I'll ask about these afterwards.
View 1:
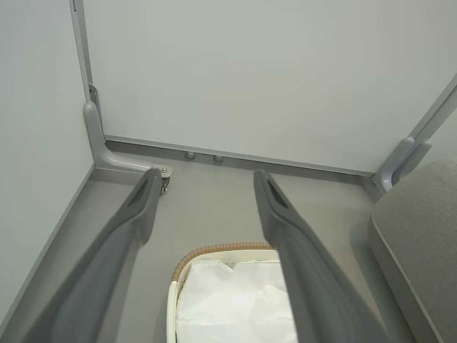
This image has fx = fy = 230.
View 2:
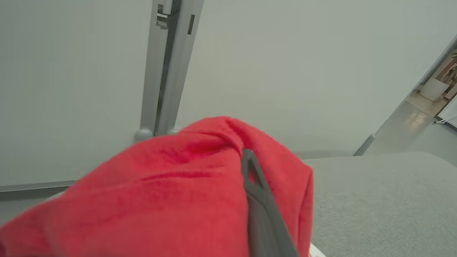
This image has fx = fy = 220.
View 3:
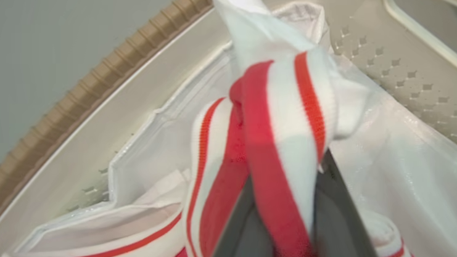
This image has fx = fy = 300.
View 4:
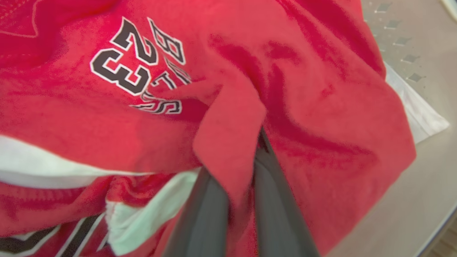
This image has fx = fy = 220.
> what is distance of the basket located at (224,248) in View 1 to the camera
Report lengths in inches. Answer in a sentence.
The basket located at (224,248) in View 1 has a depth from the camera of 16.8 inches.
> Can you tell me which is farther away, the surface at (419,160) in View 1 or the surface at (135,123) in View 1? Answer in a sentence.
When the surface at (419,160) in View 1 and the surface at (135,123) in View 1 are compared by camera distance, the farther is the surface at (419,160) in View 1.
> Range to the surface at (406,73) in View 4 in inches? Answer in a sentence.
The z-distance from the camera to the surface at (406,73) in View 4 is 10.3 inches.
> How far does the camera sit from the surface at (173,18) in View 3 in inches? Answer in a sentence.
The range from the camera to the surface at (173,18) in View 3 is 5.5 inches.
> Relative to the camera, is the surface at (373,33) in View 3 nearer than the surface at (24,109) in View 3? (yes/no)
Yes
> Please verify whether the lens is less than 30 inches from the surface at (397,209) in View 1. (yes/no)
Yes
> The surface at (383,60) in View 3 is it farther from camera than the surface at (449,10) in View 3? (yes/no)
No
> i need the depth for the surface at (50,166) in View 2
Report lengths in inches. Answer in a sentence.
The camera sees the surface at (50,166) in View 2 at a depth of 18.9 inches.
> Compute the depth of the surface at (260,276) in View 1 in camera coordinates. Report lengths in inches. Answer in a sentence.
The z-distance from the camera to the surface at (260,276) in View 1 is 19.0 inches.
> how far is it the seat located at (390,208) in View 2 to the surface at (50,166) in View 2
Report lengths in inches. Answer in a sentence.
Measured in 3D, the distance from the seat located at (390,208) in View 2 to the surface at (50,166) in View 2 is 27.0 inches.
